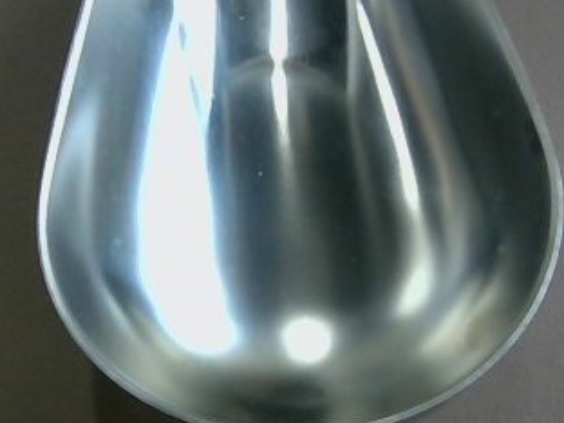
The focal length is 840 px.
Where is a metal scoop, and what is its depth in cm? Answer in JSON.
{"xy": [304, 201], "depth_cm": 18.2}
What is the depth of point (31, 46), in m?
0.212
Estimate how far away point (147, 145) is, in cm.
17.8
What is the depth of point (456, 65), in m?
0.174
